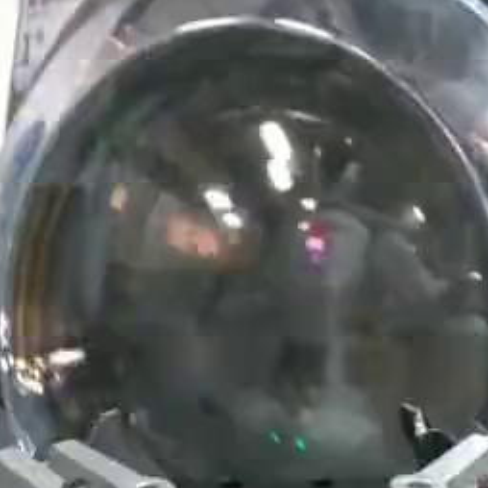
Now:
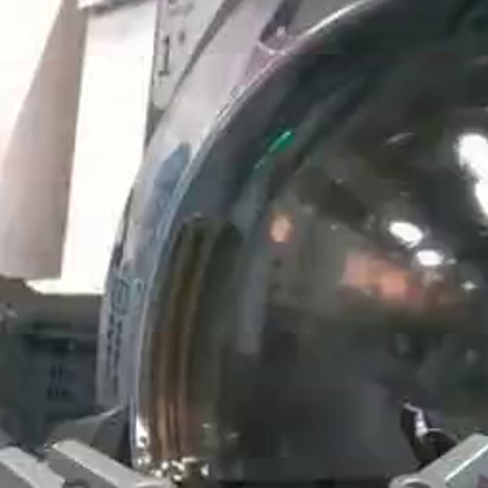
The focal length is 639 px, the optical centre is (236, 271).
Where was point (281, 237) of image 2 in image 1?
[118, 204]
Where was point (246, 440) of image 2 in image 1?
[87, 356]
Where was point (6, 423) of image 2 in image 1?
out of view
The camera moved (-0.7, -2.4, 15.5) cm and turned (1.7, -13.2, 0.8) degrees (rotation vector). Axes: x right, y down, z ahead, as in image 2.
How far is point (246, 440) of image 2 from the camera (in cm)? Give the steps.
Same point in image 1: (87, 356)
Lens distortion: small
Corrected for the turn = (87, 356) rotated by (-1.7, 13.2, -0.8) degrees = (238, 374)
Parallax in y = 374 - 440 = -66 px
Pixels from centre = 374 - 271 = 103 px
Depth = (focal length * move down - pixels from centre * move ahead) / parallax = (639 * (-2.4) - 103 * 15.5) / (-66) = (-1533.6 - 1596.5) / (-66) = -3130.1 / (-66) = 47.4 cm
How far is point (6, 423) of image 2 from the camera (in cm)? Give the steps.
Same point in image 1: out of view, so can't triangulate
Estimated depth ~ 175.0 cm
